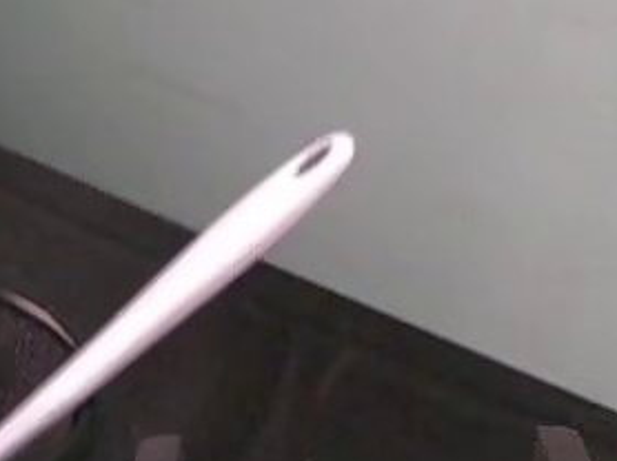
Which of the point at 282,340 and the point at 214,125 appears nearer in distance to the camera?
the point at 282,340

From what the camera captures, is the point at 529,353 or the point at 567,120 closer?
the point at 567,120

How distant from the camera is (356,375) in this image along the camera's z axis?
425mm

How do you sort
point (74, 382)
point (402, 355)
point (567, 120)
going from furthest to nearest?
point (567, 120), point (402, 355), point (74, 382)

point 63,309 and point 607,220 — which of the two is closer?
point 63,309

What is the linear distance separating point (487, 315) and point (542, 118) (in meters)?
0.194

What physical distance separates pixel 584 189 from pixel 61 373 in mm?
592

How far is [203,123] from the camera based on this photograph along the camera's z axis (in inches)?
31.77

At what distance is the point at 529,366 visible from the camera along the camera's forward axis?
0.817 meters

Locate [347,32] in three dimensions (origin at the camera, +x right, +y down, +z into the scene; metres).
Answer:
(0.033, -0.169, 0.732)

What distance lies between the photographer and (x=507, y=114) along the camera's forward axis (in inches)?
28.50

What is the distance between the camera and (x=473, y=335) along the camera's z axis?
0.820 metres

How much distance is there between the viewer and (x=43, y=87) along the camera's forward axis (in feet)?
2.759

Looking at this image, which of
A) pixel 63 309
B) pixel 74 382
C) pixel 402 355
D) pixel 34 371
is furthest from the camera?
pixel 402 355

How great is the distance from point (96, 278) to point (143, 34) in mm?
414

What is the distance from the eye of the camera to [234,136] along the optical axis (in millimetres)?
805

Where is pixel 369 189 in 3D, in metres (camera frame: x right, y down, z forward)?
(0.055, -0.038, 0.788)

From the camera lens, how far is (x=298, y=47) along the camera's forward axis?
0.751 metres

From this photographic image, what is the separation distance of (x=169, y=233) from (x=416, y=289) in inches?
15.21

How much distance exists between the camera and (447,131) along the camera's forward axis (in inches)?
29.35

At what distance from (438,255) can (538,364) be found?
13.6cm

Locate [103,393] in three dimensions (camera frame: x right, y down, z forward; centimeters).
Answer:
(-8.6, 6.8, 37.5)

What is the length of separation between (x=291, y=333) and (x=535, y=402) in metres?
0.127
